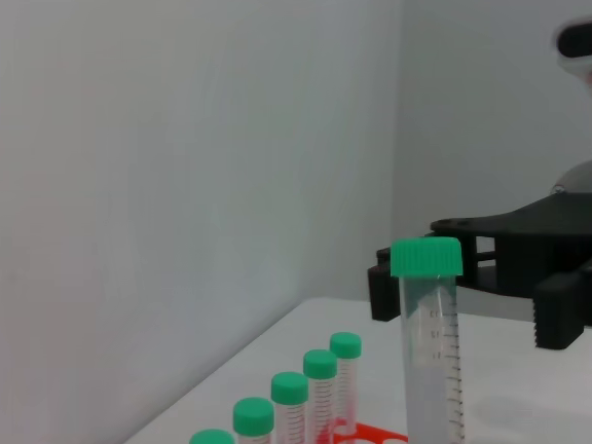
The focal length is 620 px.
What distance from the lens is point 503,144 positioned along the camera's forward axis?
3.096 ft

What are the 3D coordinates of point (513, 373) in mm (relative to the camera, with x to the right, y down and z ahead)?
(221, 154, 645)

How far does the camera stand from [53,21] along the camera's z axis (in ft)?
1.332

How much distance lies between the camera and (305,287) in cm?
79.5

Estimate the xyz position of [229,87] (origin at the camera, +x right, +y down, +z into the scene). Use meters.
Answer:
(-0.062, -0.126, 0.588)

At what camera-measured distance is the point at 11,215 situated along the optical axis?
392 millimetres

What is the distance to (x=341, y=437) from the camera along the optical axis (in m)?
0.385

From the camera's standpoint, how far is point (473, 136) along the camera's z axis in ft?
3.147

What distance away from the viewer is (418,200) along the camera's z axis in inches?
40.20

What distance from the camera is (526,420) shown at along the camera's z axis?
55.9 cm

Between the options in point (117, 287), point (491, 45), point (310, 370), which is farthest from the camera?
point (491, 45)

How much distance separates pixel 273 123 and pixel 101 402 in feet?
1.089

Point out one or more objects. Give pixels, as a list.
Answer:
- tube [432,368]

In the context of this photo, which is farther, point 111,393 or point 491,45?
point 491,45

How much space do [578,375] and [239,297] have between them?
0.351m

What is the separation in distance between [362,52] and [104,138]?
0.490 m

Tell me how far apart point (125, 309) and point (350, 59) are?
1.571 ft

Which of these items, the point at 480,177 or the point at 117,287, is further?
the point at 480,177
